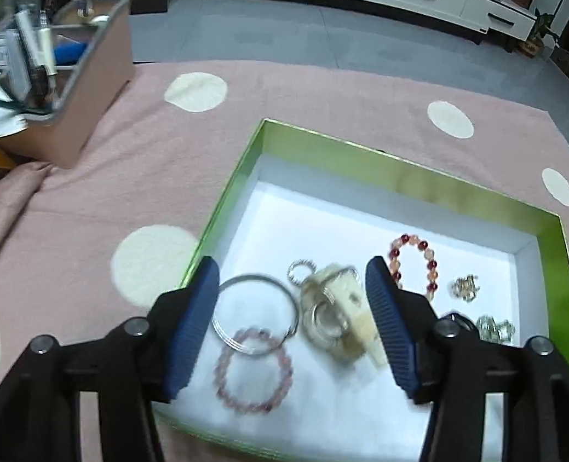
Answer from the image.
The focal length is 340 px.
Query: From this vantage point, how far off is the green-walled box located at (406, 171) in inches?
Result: Maybe 9.3 inches.
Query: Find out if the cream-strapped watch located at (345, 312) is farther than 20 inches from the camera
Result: nope
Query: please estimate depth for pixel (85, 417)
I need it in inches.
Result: I'd say 6.9 inches.
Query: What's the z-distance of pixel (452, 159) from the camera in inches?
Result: Close to 13.7 inches.
